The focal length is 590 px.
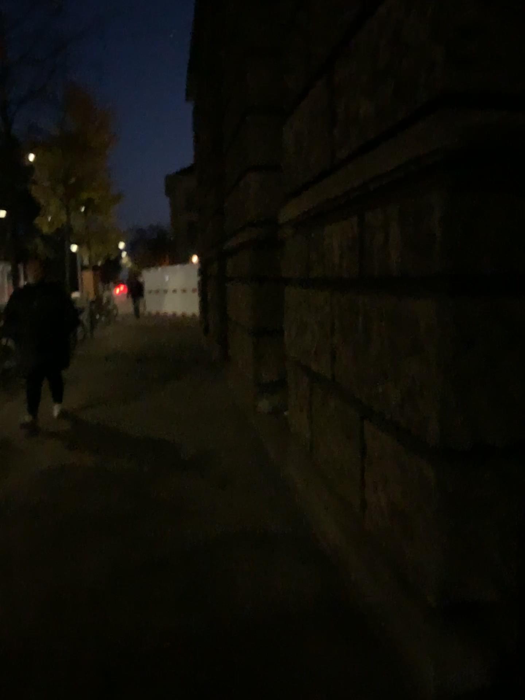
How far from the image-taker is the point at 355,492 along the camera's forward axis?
2529mm

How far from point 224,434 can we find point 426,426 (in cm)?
330

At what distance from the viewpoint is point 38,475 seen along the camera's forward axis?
4125mm

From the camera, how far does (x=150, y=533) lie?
312 centimetres

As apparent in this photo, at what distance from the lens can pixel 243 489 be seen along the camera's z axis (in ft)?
12.1

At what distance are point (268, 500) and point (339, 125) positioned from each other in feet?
7.03

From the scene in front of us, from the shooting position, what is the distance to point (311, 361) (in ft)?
10.6

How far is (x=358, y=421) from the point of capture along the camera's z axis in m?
2.45

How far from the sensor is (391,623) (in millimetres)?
2084

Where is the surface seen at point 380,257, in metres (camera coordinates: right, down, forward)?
(0.44, -0.32, 2.18)

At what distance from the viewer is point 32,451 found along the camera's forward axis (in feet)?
15.5

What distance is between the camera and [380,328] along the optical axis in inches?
86.4

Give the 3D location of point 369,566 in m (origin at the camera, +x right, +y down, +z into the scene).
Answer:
(0.44, 0.90, 2.37)

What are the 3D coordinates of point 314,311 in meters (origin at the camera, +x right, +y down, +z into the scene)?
(0.29, -0.17, 3.17)

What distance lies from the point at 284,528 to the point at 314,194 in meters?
1.73
